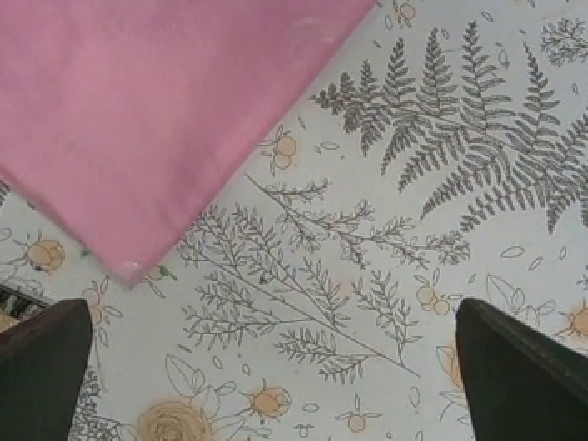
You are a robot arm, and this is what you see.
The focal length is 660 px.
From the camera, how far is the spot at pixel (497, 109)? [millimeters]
approx. 336 millimeters
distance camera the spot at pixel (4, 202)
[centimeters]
approx. 33.4 centimeters
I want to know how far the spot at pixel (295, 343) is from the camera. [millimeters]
approx. 342 millimeters
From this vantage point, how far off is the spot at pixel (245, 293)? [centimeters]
approx. 33.9 centimeters
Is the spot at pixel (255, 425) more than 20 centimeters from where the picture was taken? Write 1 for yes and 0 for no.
1
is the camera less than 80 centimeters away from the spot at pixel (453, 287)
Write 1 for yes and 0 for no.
1
